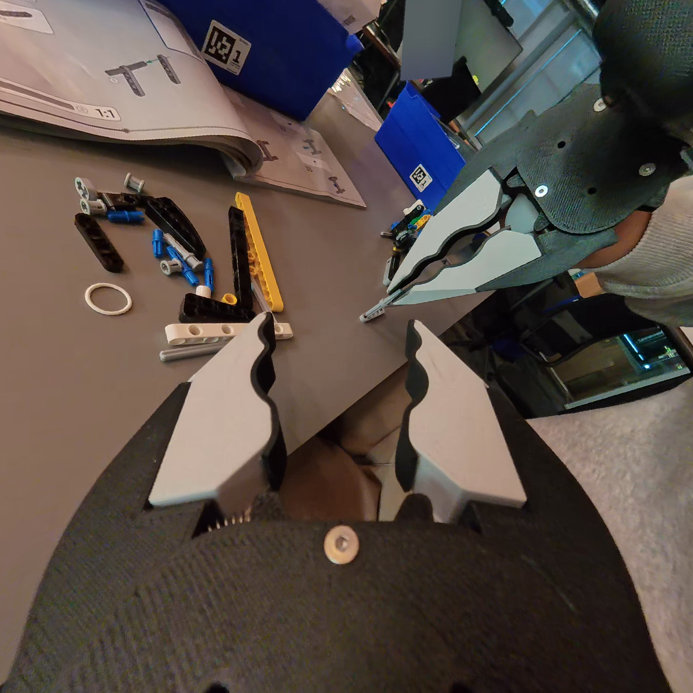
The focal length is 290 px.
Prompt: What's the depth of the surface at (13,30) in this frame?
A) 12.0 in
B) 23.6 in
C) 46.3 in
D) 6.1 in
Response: D) 6.1 in

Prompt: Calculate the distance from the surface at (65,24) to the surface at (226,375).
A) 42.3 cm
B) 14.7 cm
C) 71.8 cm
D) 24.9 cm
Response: D) 24.9 cm

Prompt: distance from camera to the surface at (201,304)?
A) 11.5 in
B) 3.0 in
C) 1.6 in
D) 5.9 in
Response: D) 5.9 in

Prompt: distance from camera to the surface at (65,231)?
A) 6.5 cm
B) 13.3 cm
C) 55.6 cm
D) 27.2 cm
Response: B) 13.3 cm

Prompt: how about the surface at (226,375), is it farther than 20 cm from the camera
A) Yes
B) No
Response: B) No

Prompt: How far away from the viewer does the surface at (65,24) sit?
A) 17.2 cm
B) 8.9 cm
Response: A) 17.2 cm

